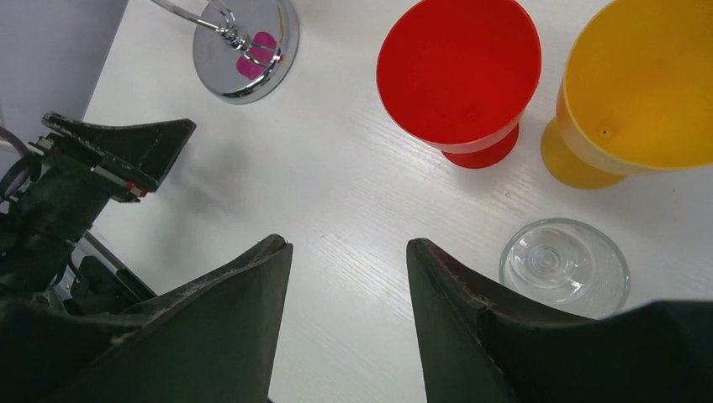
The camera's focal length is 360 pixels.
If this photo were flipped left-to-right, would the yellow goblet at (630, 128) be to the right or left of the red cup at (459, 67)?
left
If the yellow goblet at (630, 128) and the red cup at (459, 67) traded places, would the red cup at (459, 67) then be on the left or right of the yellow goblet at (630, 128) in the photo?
right
